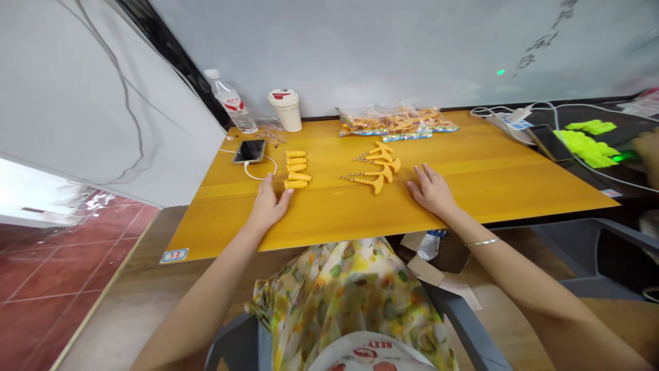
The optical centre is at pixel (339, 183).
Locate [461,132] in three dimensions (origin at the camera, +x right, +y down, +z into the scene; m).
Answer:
(0.426, -0.237, 0.567)

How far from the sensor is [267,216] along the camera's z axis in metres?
0.319

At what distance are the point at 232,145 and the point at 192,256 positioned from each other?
1.372 ft

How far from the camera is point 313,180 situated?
0.432 metres

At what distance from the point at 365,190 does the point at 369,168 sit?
0.306ft

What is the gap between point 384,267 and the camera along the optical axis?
0.423m

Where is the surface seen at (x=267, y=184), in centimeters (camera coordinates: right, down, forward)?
(-15.5, 0.0, 35.2)

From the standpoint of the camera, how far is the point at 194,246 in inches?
13.56

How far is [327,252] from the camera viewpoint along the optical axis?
45.4 cm

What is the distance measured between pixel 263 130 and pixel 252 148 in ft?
0.314

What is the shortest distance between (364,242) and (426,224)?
0.580 feet

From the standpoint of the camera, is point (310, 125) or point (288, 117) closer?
point (288, 117)

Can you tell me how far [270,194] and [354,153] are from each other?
295 mm

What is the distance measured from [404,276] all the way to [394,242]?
1.781 feet

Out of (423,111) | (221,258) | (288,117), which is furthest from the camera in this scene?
(423,111)

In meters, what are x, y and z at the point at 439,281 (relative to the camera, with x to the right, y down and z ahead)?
(0.444, 0.568, 0.720)

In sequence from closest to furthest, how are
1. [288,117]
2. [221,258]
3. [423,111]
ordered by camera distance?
[221,258], [288,117], [423,111]

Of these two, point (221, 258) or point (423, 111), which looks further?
point (423, 111)

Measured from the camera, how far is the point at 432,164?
1.520 feet

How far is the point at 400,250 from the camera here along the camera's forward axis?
0.933 meters

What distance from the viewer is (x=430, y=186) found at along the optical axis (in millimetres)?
355

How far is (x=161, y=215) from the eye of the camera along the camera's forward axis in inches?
44.67

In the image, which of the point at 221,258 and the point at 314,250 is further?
the point at 314,250
